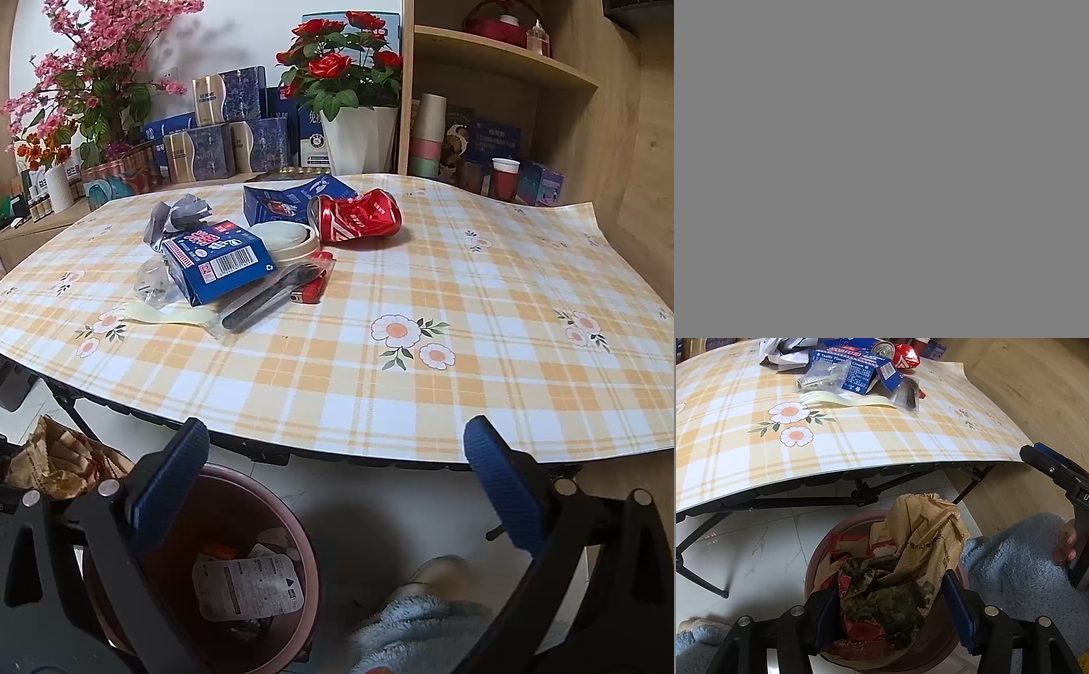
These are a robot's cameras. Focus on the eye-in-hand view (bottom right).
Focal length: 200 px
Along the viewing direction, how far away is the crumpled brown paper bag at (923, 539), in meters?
0.099 m

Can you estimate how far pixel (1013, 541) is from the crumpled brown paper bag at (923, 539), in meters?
0.280 m

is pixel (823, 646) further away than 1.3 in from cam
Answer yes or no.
yes

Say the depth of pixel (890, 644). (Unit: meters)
0.082 m

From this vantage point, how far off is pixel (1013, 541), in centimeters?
28.2 cm

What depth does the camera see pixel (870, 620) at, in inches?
3.3 in

